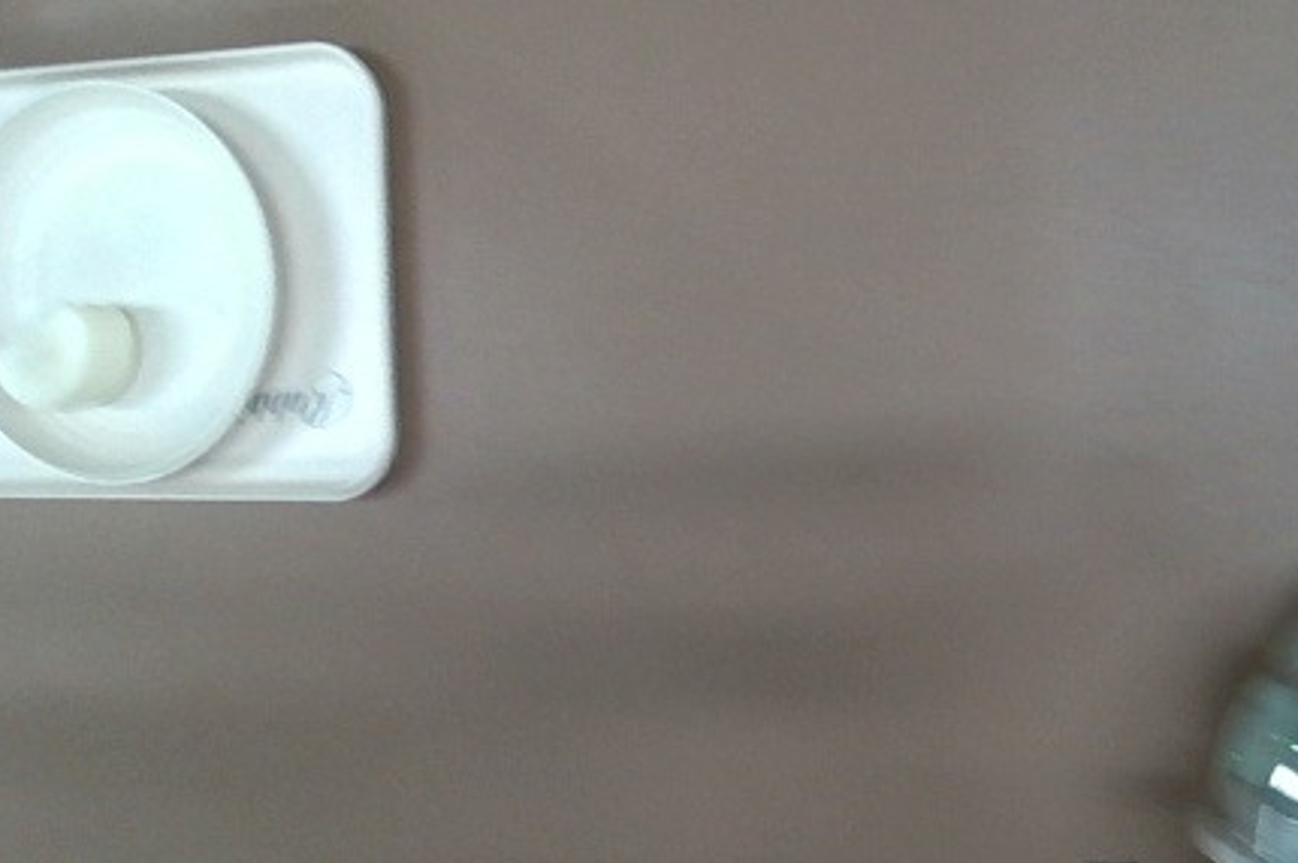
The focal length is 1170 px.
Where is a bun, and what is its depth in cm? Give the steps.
Pixel: (64, 357)
Opposite edges: (56, 311), (78, 408)
Apparent size = sqrt((78 - 56)^2 + (408 - 311)^2) = 99 px
Actual size: about 4.8 cm
Depth = focal length * actual size / apparent size = 1170 * 4.8 / 99 = 56.7 cm
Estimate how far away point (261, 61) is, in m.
0.56
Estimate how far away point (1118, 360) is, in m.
0.49
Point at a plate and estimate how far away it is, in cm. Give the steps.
Pixel: (61, 188)
Opposite edges: (108, 82), (108, 487)
Apparent size = 487 - 82 = 405 px
Actual size: about 20.4 cm
Depth = focal length * actual size / apparent size = 1170 * 20.4 / 405 = 58.9 cm
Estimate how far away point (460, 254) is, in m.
0.55
